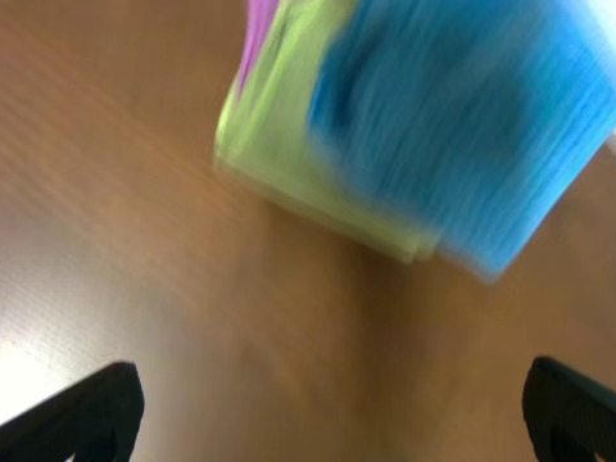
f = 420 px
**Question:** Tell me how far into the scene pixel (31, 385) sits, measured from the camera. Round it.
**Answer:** About 25 cm.

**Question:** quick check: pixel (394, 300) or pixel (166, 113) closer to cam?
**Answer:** Pixel (166, 113).

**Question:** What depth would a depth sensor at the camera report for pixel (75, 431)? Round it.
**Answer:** About 8 cm.

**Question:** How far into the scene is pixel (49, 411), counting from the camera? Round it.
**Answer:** About 7 cm.

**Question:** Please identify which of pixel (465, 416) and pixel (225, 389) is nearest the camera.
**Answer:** Pixel (225, 389).

